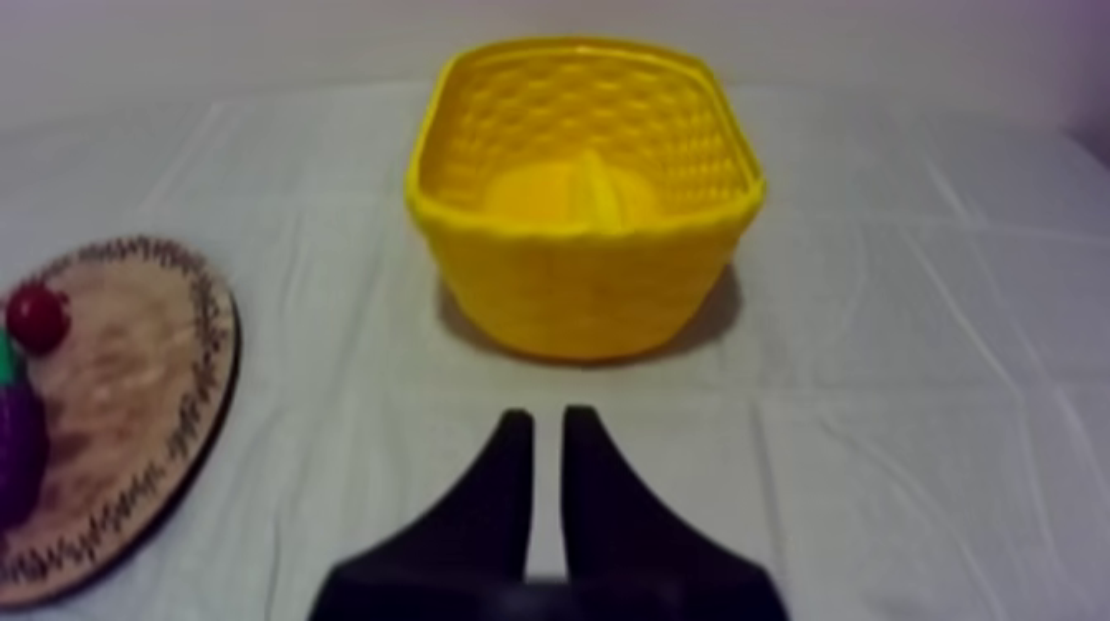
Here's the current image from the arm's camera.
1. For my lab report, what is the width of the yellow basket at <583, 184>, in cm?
17
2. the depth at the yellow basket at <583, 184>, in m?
0.47
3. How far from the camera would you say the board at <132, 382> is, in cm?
33
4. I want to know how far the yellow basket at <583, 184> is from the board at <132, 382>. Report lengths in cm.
35
